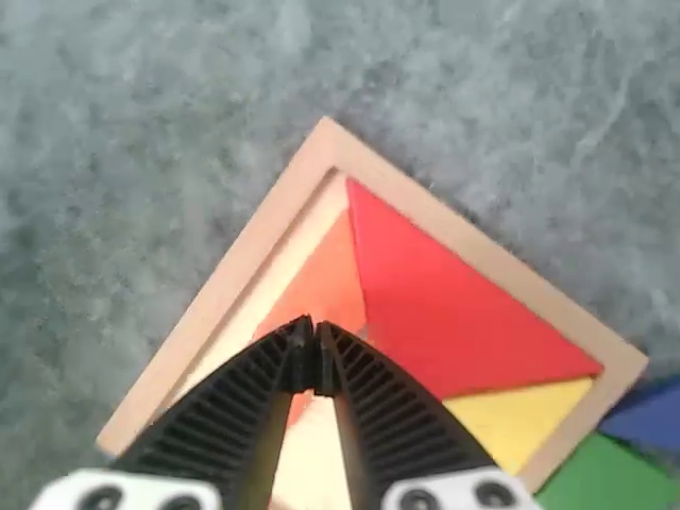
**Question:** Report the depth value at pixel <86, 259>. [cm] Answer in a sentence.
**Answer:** The depth of pixel <86, 259> is 14.8 centimetres.

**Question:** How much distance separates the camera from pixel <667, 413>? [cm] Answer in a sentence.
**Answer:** The camera is separated from pixel <667, 413> by 14.7 centimetres.

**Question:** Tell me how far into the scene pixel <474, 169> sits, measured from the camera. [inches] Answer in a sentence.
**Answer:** From the lens, pixel <474, 169> is about 5.6 inches away.

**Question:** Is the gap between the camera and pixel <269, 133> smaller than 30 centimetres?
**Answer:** Yes.

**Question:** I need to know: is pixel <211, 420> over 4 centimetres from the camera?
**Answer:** Yes.

